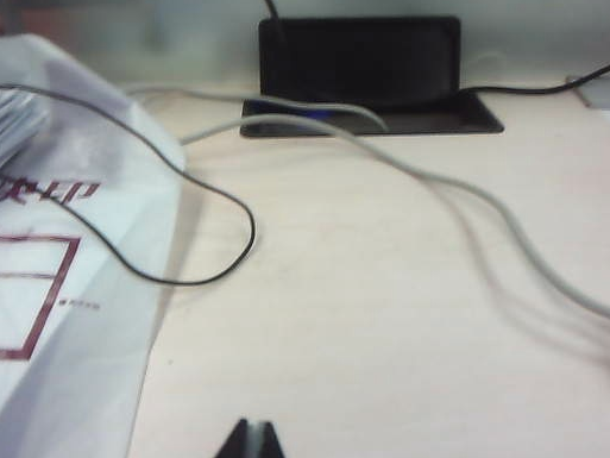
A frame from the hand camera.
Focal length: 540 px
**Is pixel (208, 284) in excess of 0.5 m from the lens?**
No.

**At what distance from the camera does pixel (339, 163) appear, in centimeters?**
47.9 cm.

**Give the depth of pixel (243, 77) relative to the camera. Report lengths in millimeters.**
642 mm.

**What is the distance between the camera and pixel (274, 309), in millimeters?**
326 mm.

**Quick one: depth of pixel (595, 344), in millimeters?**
302 mm.

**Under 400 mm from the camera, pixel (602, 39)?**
No.

